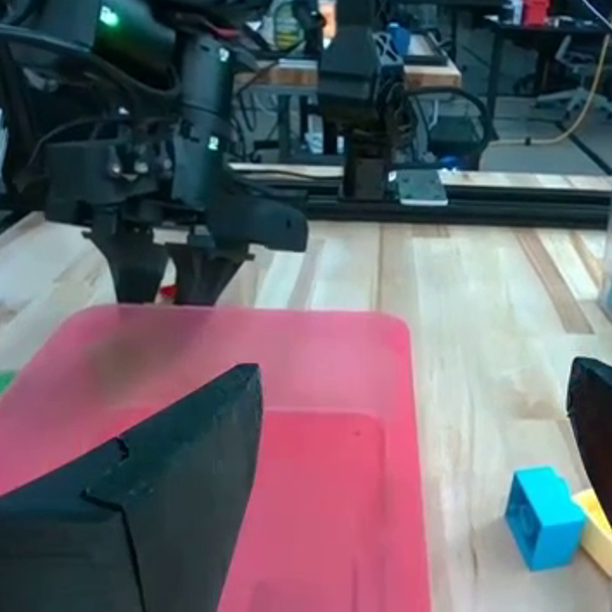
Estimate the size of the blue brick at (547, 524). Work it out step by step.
Actual size ≈ 4.5 cm
Endpoints: (521, 471), (567, 562)
Size in pixels = √((567 − 521)² + (562 − 471)²) = 102 px
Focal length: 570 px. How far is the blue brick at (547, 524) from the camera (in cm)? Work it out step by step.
Distance from the camera = focal length × actual size ÷ size in pixels = 570 × 4.5 ÷ 102 = 25.1 cm
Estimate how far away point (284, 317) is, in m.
0.328
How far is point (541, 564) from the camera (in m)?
0.256
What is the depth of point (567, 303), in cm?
46.6
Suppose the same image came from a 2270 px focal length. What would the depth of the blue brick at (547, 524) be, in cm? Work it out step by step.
Distance from the camera = focal length × actual size ÷ size in pixels = 2270 × 4.5 ÷ 102 = 100.1 cm
